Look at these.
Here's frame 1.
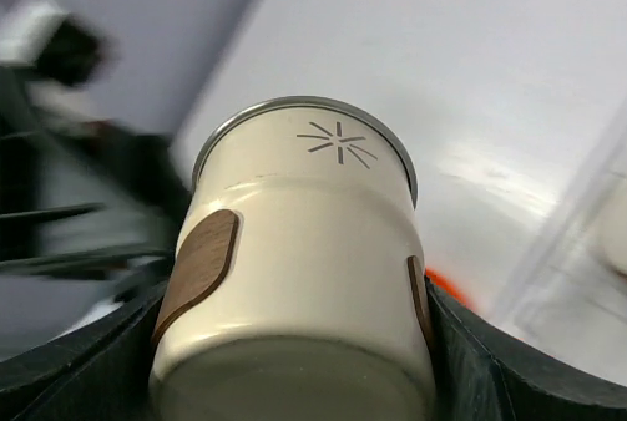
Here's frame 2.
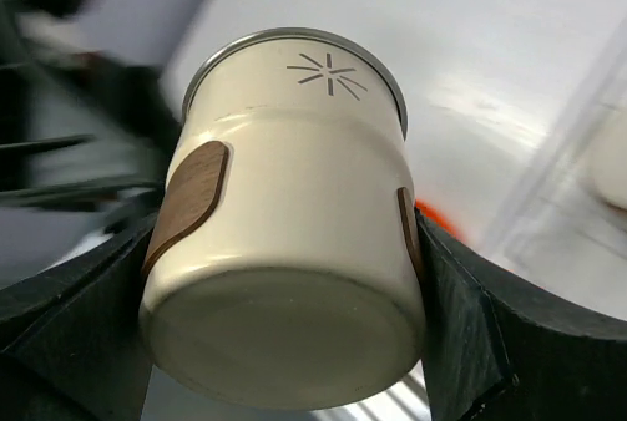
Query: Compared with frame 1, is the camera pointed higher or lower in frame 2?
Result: lower
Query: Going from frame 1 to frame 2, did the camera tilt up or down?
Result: down
